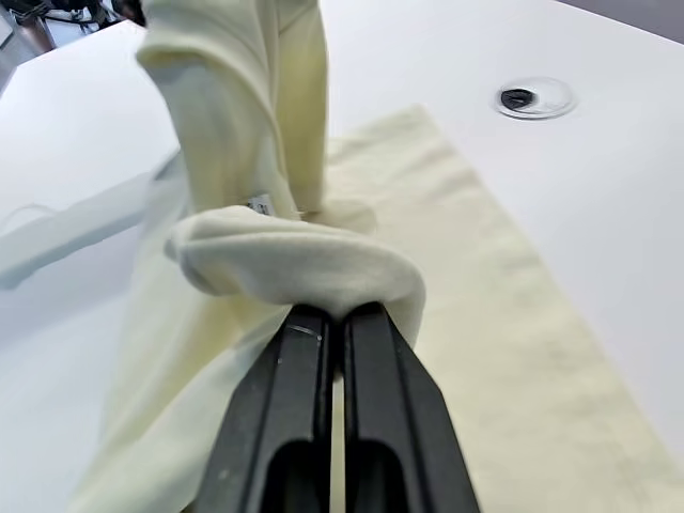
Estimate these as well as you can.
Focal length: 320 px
Which of these two is further from the camera: the spot at (164, 75), the spot at (527, 275)? Tell me briefly.
=> The spot at (527, 275) lies farther out.
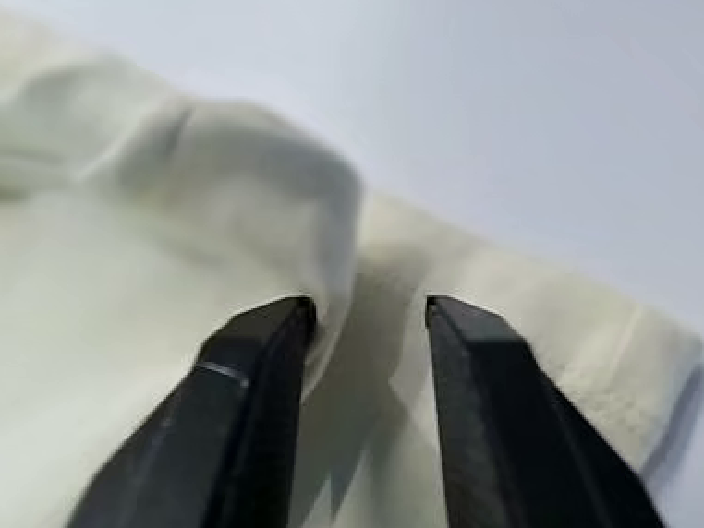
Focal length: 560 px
Which of these two is further from the camera: the spot at (492, 257), the spot at (241, 388)? Tell me briefly.
=> The spot at (492, 257) lies farther out.
